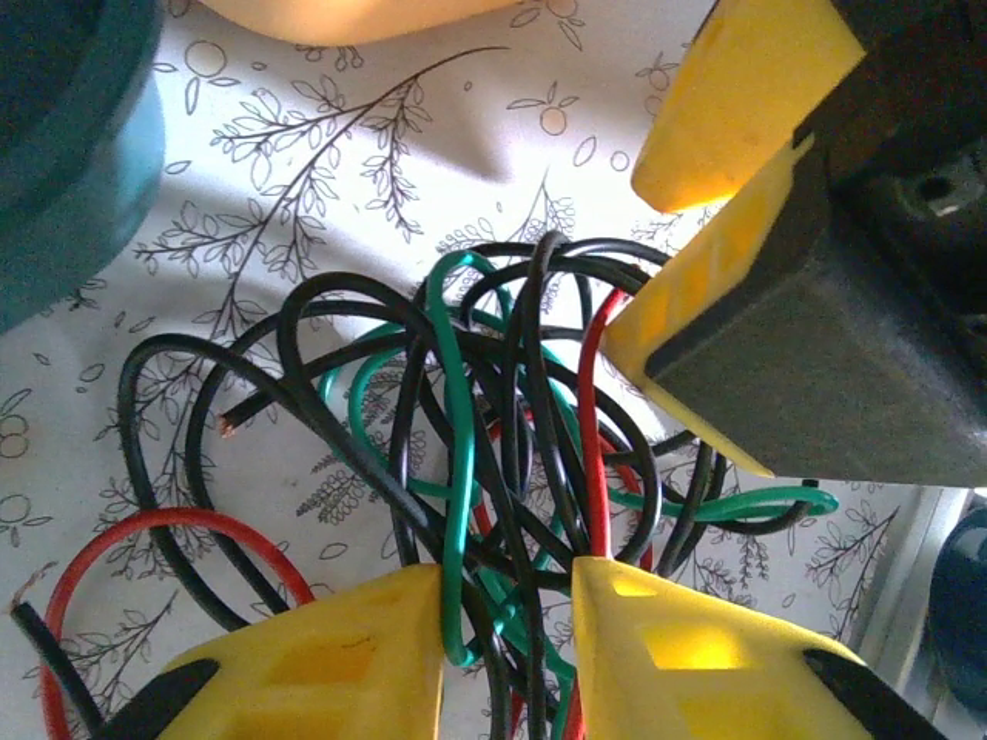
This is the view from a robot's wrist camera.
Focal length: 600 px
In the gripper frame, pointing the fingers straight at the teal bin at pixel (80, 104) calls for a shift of 5.3 cm left and 6.9 cm up.
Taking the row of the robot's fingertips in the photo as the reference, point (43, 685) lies below it.
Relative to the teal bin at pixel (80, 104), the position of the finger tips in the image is lower.
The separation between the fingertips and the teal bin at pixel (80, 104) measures 8.8 cm.
